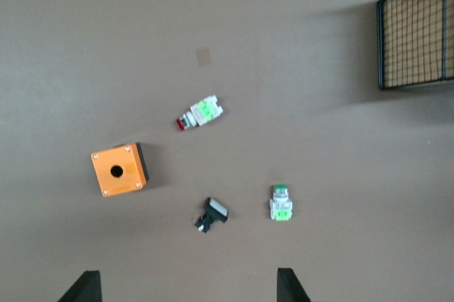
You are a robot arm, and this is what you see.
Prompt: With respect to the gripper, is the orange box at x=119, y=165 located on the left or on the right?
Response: left

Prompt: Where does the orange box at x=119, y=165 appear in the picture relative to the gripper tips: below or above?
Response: above

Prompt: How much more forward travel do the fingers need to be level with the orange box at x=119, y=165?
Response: 34.3 cm

